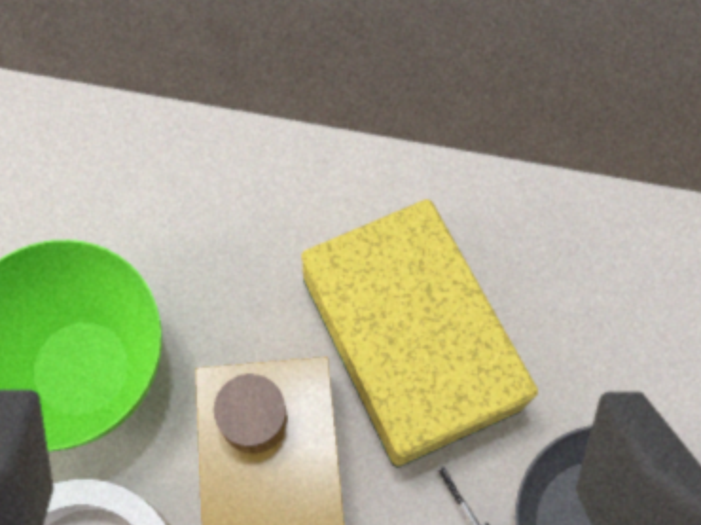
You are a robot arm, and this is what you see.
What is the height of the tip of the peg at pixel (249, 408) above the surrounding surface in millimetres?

Around 24 mm.

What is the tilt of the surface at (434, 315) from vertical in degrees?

Around 90°.

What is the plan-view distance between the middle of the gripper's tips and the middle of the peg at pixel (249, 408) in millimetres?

Around 69 mm.

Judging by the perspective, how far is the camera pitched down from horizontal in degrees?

Around 68°.

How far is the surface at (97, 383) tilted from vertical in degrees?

Around 90°.

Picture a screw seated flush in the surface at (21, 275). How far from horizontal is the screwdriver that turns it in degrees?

Around 19°.

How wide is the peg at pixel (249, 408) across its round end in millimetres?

Around 33 mm.

